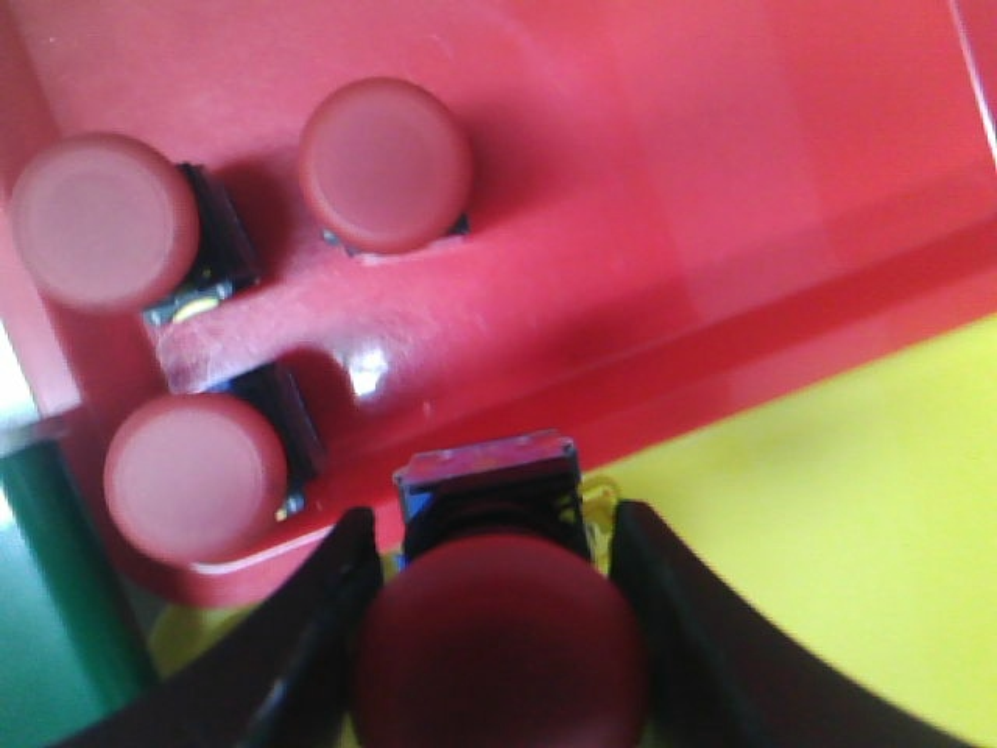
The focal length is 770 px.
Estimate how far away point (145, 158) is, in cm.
16.9
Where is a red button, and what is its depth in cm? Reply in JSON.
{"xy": [385, 151], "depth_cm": 17.3}
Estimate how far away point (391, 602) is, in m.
0.09
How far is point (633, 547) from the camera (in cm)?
10.0
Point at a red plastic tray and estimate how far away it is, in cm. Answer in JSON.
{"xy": [736, 198], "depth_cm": 25.8}
